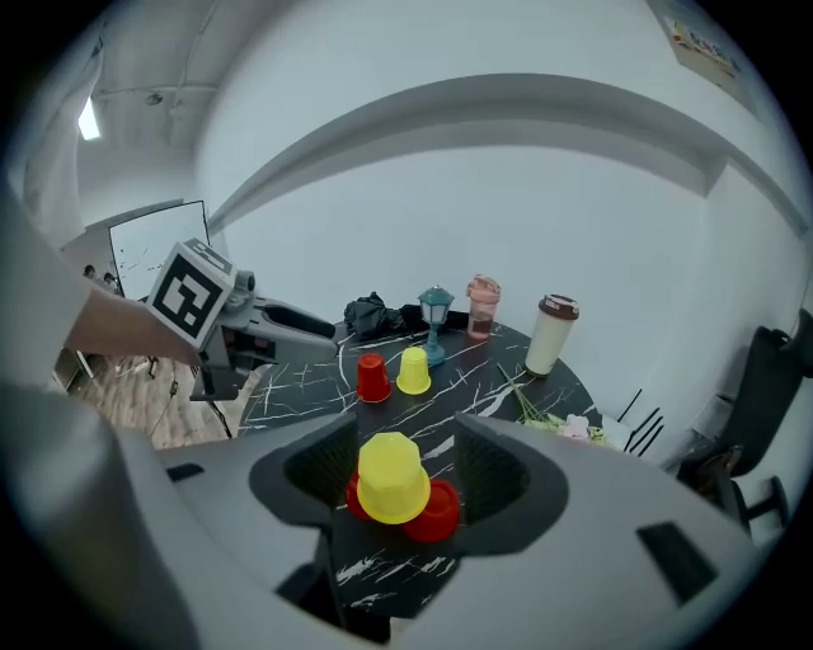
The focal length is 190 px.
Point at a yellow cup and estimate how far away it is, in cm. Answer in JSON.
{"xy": [413, 380], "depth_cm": 37.4}
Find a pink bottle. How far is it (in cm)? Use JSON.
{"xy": [484, 292], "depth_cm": 50.7}
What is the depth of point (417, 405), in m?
0.354
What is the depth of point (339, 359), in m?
0.485
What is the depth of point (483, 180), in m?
0.517
